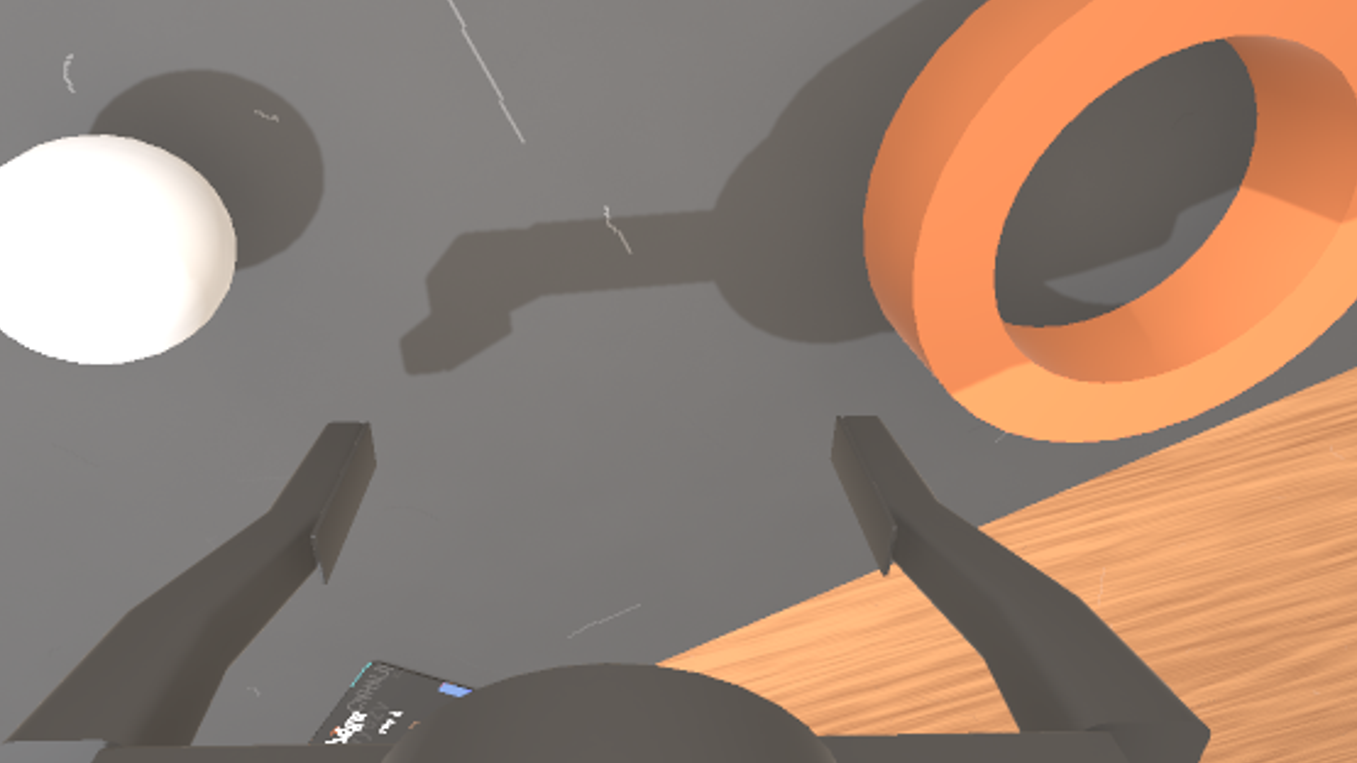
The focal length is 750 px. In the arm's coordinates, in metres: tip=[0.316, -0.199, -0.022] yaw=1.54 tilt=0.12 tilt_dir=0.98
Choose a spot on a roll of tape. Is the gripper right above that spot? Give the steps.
Roll of tape: at (1262, 243)
Where the gripper would land: (590, 361)
Error right in the picture ≈ 0.153 m
Error up in the picture ≈ 0.028 m
Picture right, in the arm's axes = (cos(yaw), sin(yaw)) = (cos(1.54), sin(1.54)) = (0.031, 1.000)
Picture up, in the arm's axes = (-sin(yaw), cos(yaw)) = (-1.000, 0.031)
Move = error right · picture right + error up · picture up = 0.153 · (0.031, 1.000) + 0.028 · (-1.000, 0.031) = (-0.023, 0.154) m
Target = tip + move = (0.316, -0.199) + (-0.023, 0.154) = (0.293, -0.045) m
Distance to move = √((-0.023)² + 0.154²) = 0.156 m
Lined up (within 0.02 m)? 0.156 ≥ 0.02, so no
